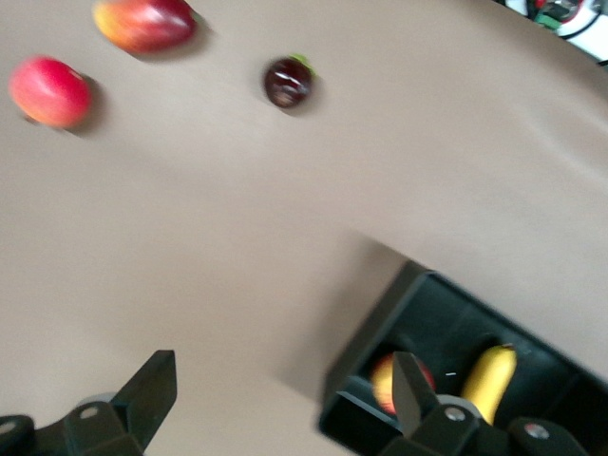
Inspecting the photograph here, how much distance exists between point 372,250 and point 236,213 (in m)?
0.195

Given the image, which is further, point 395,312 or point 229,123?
point 229,123

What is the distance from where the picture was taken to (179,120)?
1.619ft

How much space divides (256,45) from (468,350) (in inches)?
20.03

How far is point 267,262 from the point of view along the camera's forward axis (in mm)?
518

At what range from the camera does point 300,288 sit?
52.2cm

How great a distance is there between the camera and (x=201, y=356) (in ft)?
1.790

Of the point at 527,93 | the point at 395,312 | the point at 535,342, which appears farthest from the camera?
the point at 535,342

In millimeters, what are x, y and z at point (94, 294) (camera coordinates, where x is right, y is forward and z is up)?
(-313, 539, -91)

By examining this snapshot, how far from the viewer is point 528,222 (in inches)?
19.41

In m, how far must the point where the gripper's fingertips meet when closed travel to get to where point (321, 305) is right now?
0.364

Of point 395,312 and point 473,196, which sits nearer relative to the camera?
point 395,312

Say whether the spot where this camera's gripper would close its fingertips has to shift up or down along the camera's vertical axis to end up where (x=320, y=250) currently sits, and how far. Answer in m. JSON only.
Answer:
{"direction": "up", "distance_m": 0.037}

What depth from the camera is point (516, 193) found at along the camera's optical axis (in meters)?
0.488

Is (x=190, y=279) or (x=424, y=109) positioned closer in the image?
(x=424, y=109)

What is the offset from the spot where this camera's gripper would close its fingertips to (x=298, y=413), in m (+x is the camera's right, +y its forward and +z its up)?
(-0.002, 0.389, -0.212)

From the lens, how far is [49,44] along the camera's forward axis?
0.487 meters

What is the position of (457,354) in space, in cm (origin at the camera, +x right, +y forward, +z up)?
(21.6, 52.5, -17.6)

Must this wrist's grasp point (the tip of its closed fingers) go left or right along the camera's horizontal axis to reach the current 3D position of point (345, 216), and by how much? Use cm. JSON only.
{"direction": "right", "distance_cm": 6.2}

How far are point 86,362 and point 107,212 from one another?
23.6cm

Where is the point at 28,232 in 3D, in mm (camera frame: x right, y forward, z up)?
(-405, 529, 0)

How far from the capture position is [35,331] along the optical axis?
553 millimetres

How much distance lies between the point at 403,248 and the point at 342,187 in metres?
0.118

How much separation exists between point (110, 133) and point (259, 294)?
0.303m

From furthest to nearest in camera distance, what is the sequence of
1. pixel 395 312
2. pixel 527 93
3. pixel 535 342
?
pixel 535 342
pixel 527 93
pixel 395 312

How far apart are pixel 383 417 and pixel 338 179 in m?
0.358

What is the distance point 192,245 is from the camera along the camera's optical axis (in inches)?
20.44
